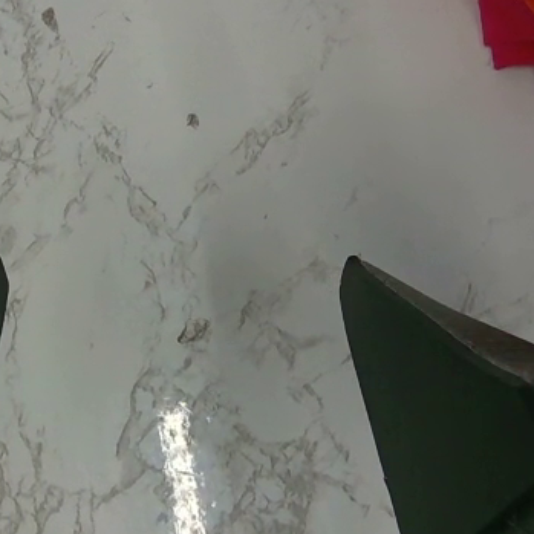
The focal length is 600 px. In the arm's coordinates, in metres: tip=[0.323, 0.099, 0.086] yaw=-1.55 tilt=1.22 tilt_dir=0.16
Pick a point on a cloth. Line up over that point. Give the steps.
Cloth: pixel (516, 39)
Going straight down, the gripper lands at: (246, 314)
Gap right in the image ~ 0.100 m
Gap up in the image ~ 0.083 m
Image right, in the arm's axes = (cos(yaw), sin(yaw)) = (cos(-1.55), sin(-1.55)) = (0.021, -1.000)
Image up, in the arm's axes = (-sin(yaw), cos(yaw)) = (1.000, 0.021)
Move = gap right * image right + gap up * image up = 0.100 * (0.021, -1.000) + 0.083 * (1.000, 0.021) = (0.085, -0.098) m
New position = tip + move = (0.323, 0.099) + (0.085, -0.098) = (0.408, 0.001) m
Length of the move = sqrt(0.085**2 + (-0.098)**2) = 0.130 m
Lined up already (within 0.02 m)? 0.130 >= 0.02, so no
